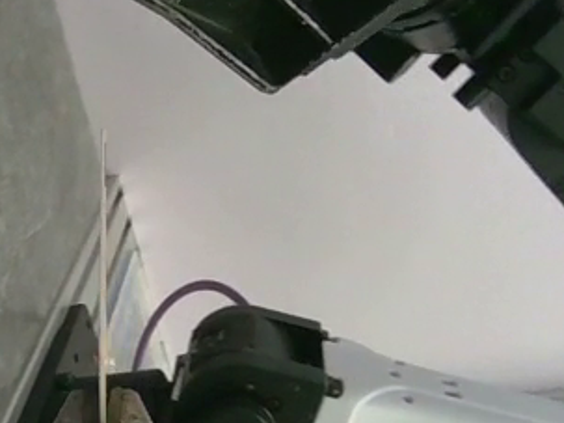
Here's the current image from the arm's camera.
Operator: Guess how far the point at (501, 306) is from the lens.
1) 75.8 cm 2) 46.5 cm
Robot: 1)
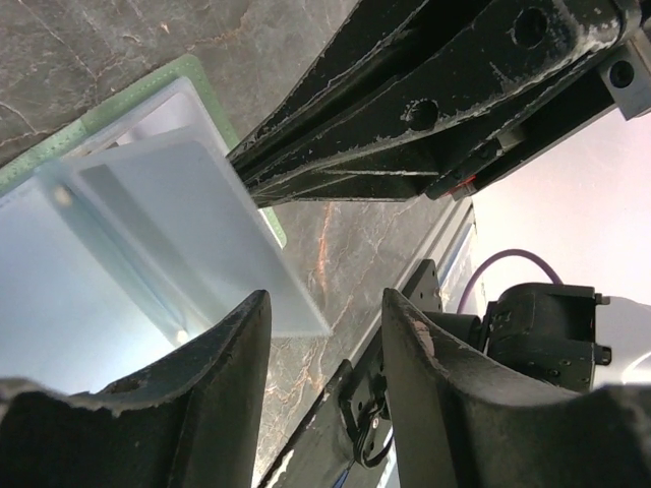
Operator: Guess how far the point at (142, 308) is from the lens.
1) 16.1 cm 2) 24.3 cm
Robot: 1)
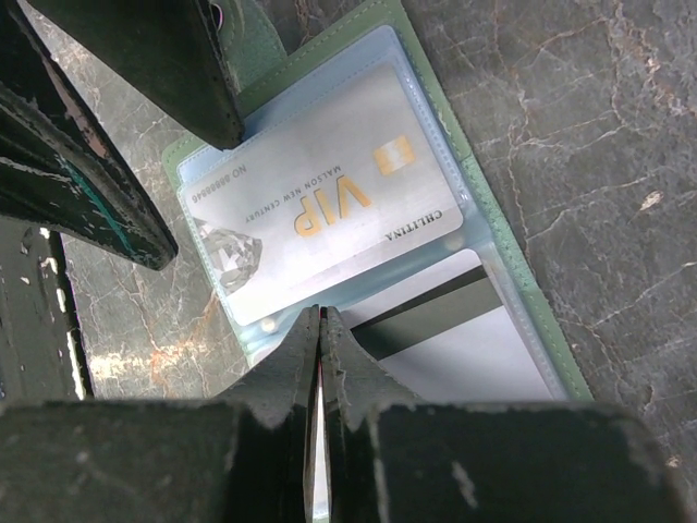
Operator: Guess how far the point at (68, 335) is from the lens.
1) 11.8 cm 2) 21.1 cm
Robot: 2)
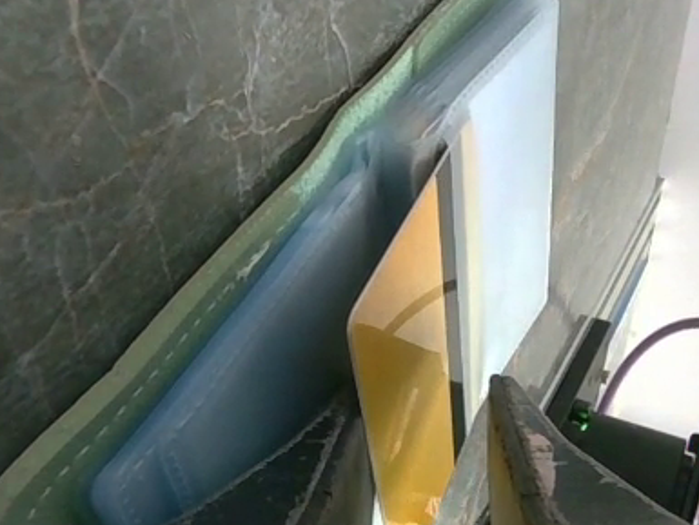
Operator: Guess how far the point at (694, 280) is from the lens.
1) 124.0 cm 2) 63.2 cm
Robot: 2)
